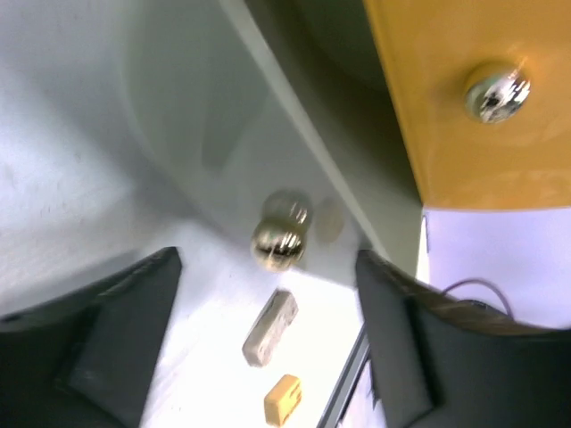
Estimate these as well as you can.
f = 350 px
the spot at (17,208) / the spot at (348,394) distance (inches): 15
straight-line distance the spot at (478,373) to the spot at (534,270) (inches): 31
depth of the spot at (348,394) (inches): 15
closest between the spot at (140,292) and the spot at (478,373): spot at (478,373)
